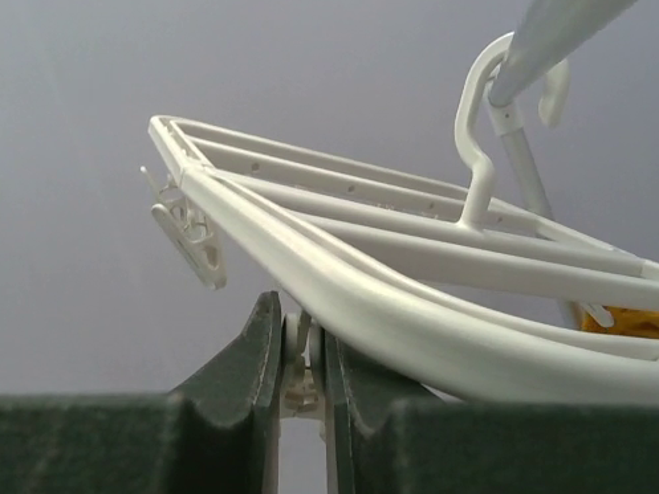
Query: Does pixel column 224, row 12 appear closer to the camera than pixel column 642, row 52 in this picture?
Result: No.
Query: Work out how far pixel column 224, row 12 is from pixel column 642, row 52. In centimeters, please. Round it. Spell it out.
Result: Forty-four centimetres.
Query: For pixel column 114, row 65 and pixel column 572, row 195, whose distance to the camera is larger?
Result: Pixel column 114, row 65.
Query: Pixel column 572, row 195 from pixel column 414, row 111, distance (centimeters)? Round it. Spell it out.
Result: Nineteen centimetres.
